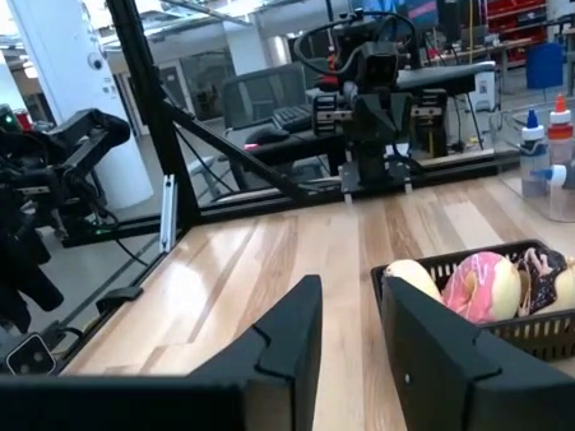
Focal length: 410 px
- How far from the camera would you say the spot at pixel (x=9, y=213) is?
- 702 millimetres
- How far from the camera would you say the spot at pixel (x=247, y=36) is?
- 4662 millimetres
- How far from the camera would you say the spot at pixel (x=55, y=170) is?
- 779 millimetres
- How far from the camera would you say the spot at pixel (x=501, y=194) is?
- 621 millimetres
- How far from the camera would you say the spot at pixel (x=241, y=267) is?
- 597 millimetres
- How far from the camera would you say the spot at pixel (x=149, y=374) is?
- 431 millimetres
